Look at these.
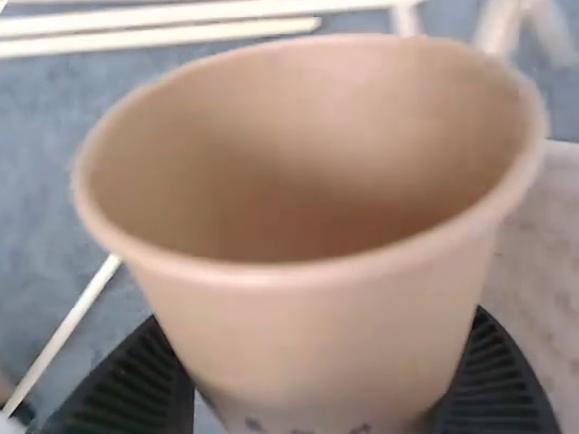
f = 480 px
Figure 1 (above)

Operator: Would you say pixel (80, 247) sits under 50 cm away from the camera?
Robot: Yes
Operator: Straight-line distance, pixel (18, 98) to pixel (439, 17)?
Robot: 16.6 cm
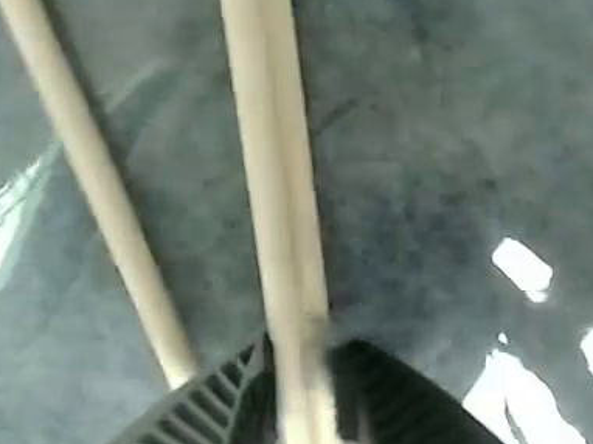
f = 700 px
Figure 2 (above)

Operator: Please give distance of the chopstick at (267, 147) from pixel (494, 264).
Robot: 4.3 cm
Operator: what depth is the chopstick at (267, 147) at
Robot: 12.0 cm
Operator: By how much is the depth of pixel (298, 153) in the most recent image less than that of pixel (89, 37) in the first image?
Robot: 5.4 cm
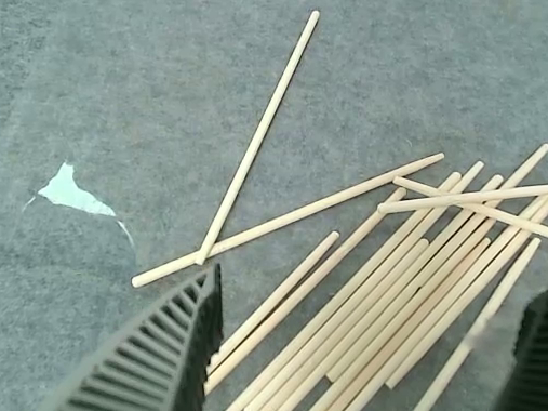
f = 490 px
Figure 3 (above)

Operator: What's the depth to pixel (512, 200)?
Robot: 26.6 cm
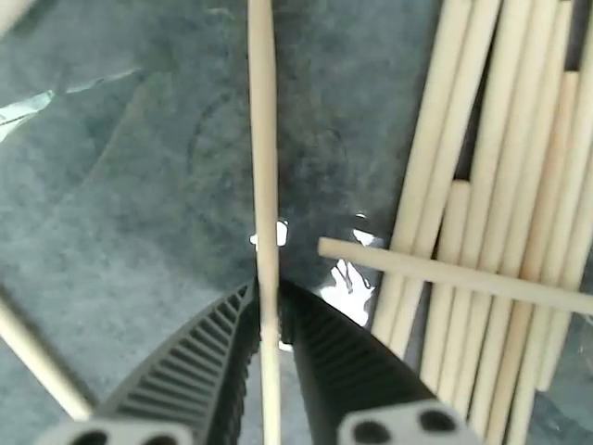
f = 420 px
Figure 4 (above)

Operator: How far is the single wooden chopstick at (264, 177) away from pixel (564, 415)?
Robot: 14.4 cm
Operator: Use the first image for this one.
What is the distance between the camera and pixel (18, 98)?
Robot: 17.9 cm
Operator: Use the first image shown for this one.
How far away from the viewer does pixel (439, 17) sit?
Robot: 19.8 cm
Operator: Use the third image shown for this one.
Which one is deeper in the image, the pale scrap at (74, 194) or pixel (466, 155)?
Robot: Pixel (466, 155)
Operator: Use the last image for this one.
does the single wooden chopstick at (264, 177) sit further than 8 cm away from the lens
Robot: Yes
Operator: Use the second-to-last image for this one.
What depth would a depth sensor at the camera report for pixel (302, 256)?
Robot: 23.8 cm
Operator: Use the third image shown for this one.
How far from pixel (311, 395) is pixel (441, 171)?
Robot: 13.0 cm
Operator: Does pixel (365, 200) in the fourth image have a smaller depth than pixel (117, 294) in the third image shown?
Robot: Yes
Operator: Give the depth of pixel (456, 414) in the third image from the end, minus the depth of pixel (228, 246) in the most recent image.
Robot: -2.6 cm
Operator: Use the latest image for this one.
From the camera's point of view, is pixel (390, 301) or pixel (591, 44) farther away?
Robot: Pixel (390, 301)
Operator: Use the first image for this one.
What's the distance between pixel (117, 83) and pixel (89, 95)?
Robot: 1.1 cm
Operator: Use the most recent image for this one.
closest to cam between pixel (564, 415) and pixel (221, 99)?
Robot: Pixel (221, 99)
